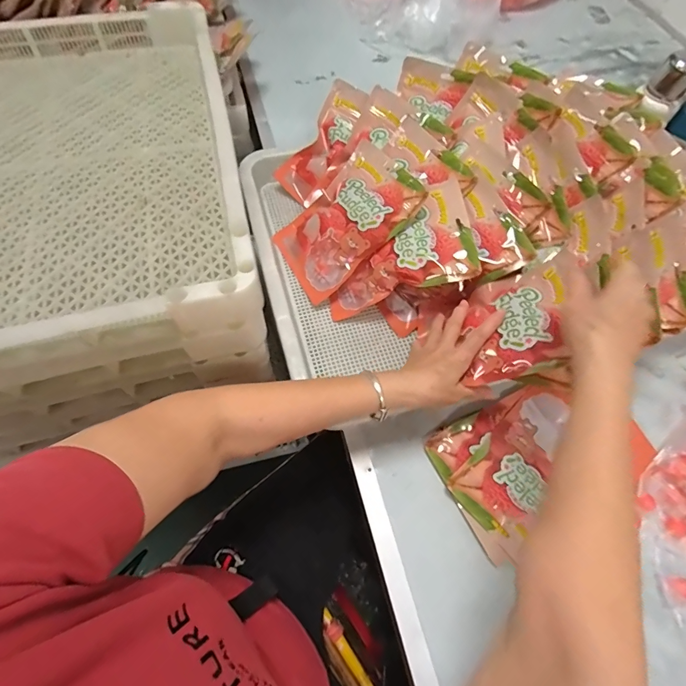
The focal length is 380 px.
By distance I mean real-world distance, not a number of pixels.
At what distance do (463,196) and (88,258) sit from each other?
0.454 meters

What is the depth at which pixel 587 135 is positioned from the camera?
0.535 meters

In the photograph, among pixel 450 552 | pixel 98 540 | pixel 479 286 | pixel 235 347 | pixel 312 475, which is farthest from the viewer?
pixel 312 475

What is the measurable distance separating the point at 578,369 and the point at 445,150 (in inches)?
15.34

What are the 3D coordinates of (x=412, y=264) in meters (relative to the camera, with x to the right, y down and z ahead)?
(0.091, -0.102, 0.500)

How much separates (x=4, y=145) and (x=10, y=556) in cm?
48.4

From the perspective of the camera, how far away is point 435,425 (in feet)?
1.659

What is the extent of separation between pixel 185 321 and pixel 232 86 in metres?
0.623

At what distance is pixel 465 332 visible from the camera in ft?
1.537

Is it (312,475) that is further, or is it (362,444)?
(312,475)

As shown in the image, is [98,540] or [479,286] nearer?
[98,540]

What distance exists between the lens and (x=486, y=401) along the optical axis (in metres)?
0.518

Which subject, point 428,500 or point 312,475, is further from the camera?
point 312,475

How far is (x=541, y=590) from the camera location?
24.0cm

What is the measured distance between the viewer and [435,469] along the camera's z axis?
483 mm

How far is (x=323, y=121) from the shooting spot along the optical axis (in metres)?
0.643

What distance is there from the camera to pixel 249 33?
0.775 meters

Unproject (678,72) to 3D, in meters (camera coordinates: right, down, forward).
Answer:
(0.547, -0.440, 0.621)

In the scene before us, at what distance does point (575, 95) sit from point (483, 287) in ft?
1.085

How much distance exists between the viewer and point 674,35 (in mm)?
1035

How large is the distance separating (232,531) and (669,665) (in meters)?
0.516

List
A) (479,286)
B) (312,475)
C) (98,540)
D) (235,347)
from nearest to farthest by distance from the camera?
(98,540) → (235,347) → (479,286) → (312,475)

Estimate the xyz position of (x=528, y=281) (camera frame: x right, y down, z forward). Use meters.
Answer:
(0.231, -0.077, 0.474)
